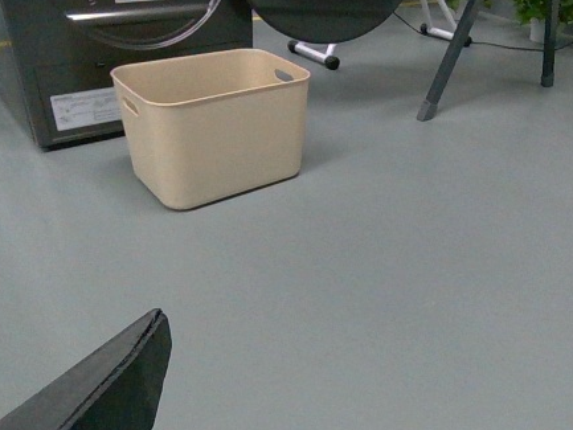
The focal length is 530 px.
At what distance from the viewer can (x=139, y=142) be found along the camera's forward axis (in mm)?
1119

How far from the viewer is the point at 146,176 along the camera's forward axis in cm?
116.5

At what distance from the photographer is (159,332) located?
0.098m

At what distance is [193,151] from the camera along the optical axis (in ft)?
3.494

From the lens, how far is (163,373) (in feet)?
0.331

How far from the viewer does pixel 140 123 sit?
1.082 m
